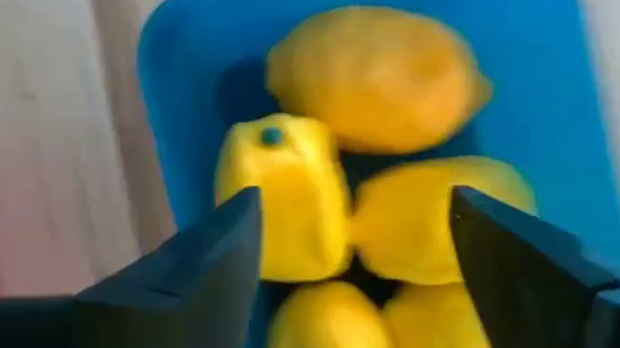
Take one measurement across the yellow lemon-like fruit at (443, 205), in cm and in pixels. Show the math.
Physical span ≈ 4.0 cm
Opposite edges: (443, 160), (443, 284)
Span in the image = 284 − 160 = 124 px
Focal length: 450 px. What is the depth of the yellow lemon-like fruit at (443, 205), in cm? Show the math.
Depth = focal length × physical span ÷ span in the image = 450 × 4.0 ÷ 124 = 14.5 cm
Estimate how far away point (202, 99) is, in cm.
17.1
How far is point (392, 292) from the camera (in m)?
0.160
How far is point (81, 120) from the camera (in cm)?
17.6
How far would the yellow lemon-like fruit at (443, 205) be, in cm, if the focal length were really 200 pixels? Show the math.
Depth = focal length × physical span ÷ span in the image = 200 × 4.0 ÷ 124 = 6.5 cm
